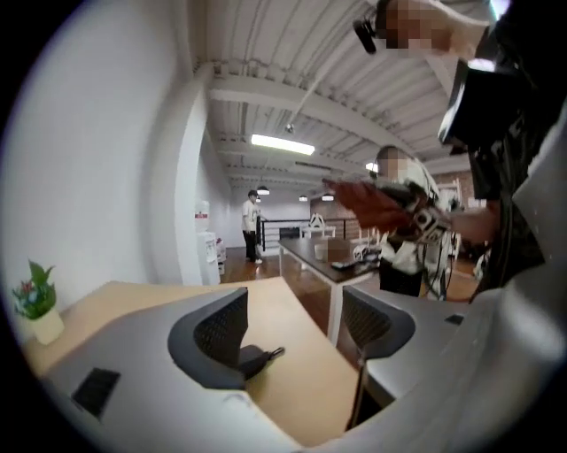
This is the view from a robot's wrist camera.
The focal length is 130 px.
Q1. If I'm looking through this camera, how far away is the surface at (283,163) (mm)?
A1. 4184

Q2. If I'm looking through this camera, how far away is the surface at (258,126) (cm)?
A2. 242

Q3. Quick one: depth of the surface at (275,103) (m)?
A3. 1.47

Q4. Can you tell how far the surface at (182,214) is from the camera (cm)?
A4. 109

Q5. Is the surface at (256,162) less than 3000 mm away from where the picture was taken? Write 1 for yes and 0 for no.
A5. 0

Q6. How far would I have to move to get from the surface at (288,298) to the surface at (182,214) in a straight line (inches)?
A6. 48

